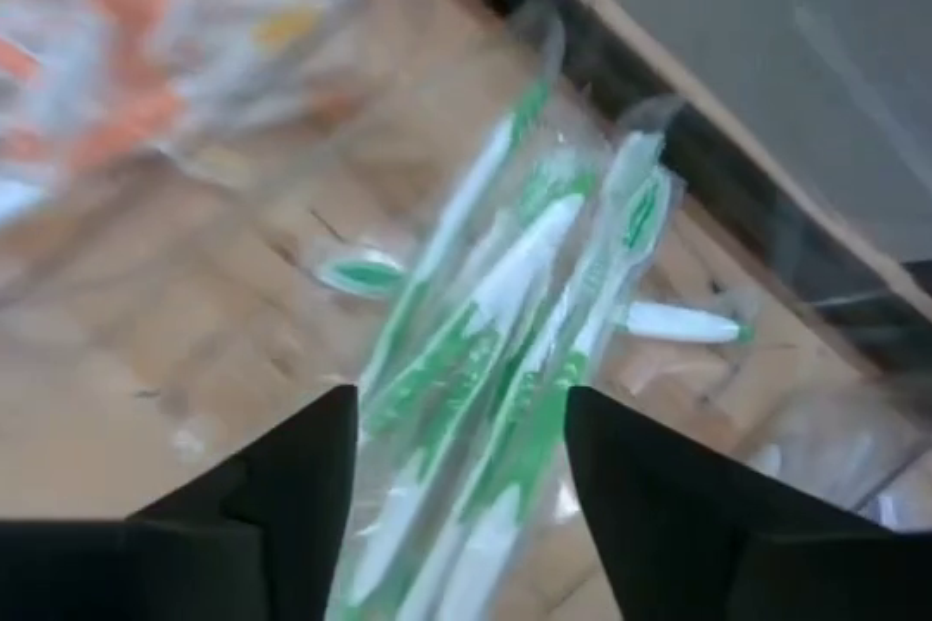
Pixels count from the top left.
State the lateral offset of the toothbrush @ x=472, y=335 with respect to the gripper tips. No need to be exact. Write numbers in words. one centimetre to the right
